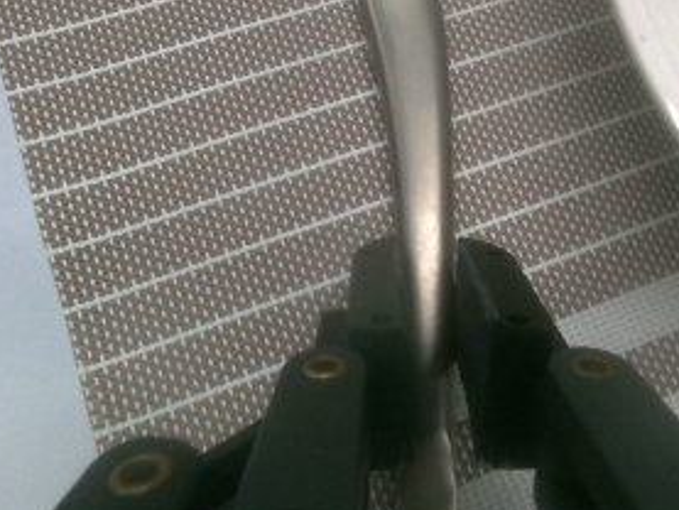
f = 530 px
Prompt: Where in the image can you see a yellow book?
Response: No yellow book in view, so I can't say.

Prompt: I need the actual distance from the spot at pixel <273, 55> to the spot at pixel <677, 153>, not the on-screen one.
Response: About 9.6 cm

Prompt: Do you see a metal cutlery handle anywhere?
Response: Yes

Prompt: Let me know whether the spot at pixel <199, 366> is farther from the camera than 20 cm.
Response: No

